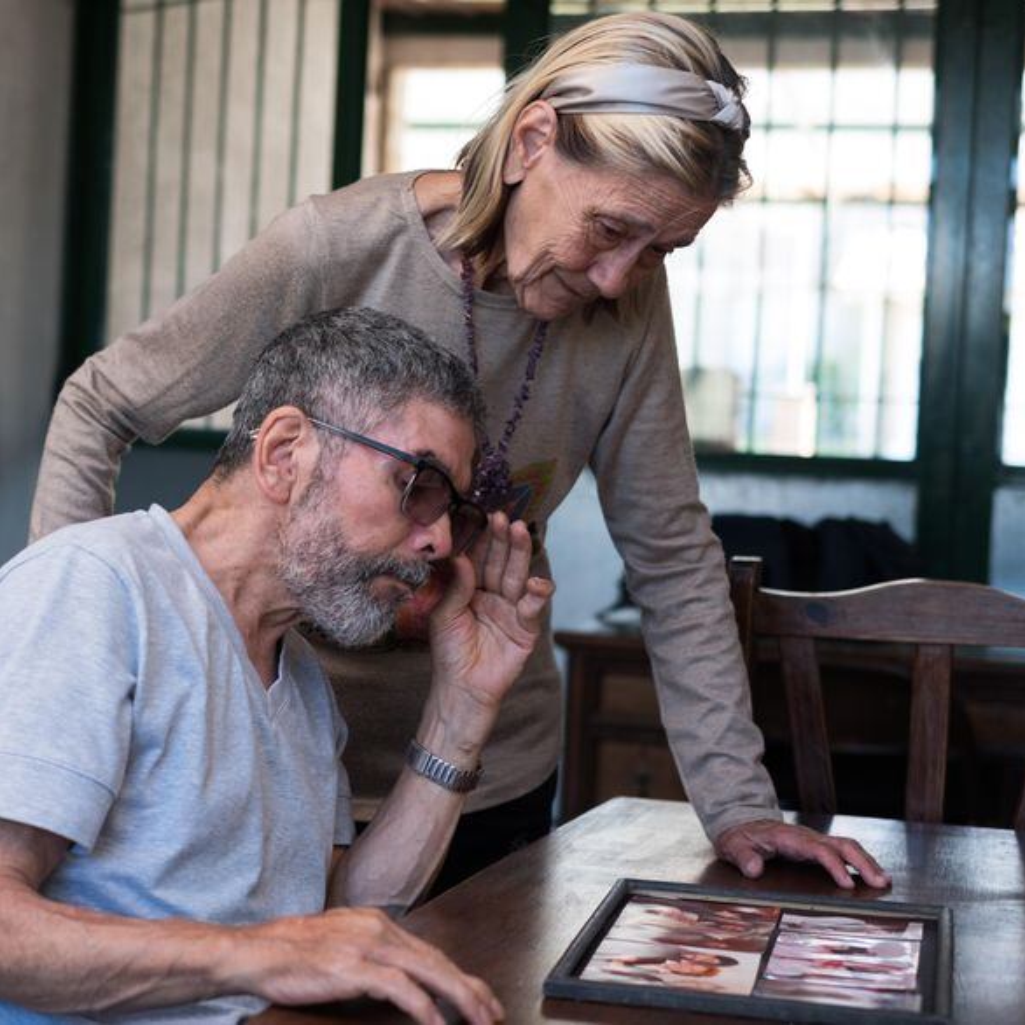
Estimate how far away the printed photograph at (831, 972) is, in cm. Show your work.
Opposite edges: (765, 967), (917, 974)
Real span ≈ 10.9 cm
Span in pixels = √((917 − 765)² + (974 − 967)²) = 152 px
Focal length ≈ 1770 px
Distance from the camera = focal length × real span / span in pixels = 1770 × 10.9 / 152 = 126.9 cm
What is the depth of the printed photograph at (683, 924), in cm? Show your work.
Opposite edges: (618, 915), (773, 931)
Real span ≈ 12.5 cm
Span in pixels = √((773 − 618)² + (931 − 915)²) = 156 px
Distance from the camera = focal length × real span / span in pixels = 1770 × 12.5 / 156 = 141.8 cm
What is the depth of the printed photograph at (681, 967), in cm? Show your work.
Opposite edges: (590, 958), (757, 975)
Real span ≈ 12.0 cm
Span in pixels = √((757 − 590)² + (975 − 958)²) = 168 px
Distance from the camera = focal length × real span / span in pixels = 1770 × 12.0 / 168 = 126.4 cm
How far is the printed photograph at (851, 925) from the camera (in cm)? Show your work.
Opposite edges: (779, 925), (922, 928)
Real span ≈ 11.6 cm
Span in pixels = √((922 − 779)² + (928 − 925)²) = 143 px
Distance from the camera = focal length × real span / span in pixels = 1770 × 11.6 / 143 = 143.6 cm
